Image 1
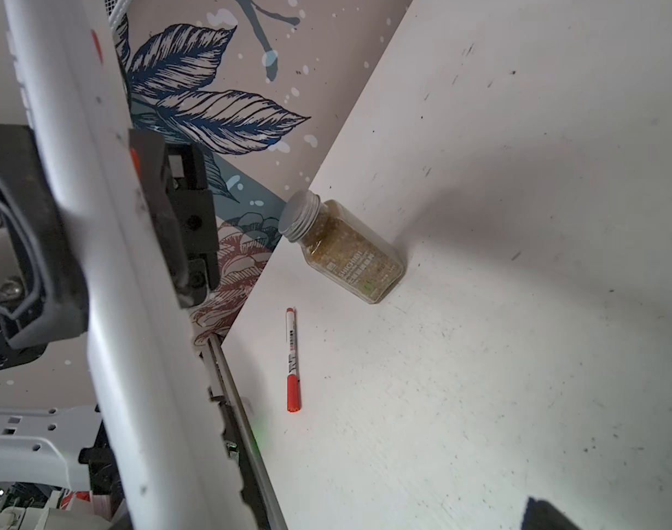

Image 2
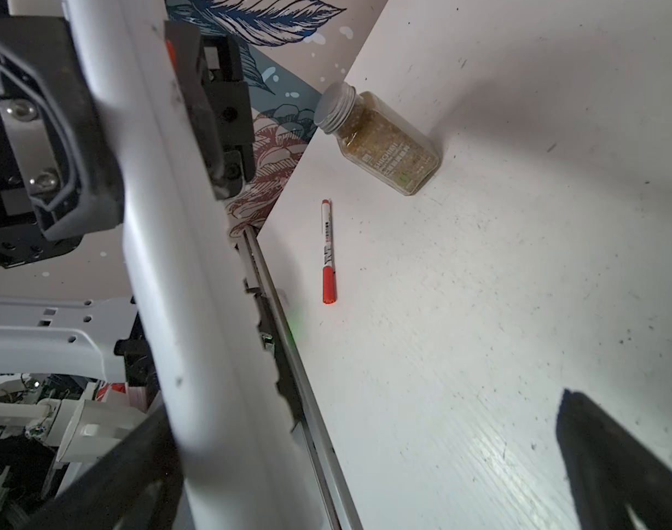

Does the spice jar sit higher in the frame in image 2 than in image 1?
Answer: yes
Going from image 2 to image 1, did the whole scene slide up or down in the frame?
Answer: down
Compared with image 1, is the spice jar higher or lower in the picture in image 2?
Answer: higher
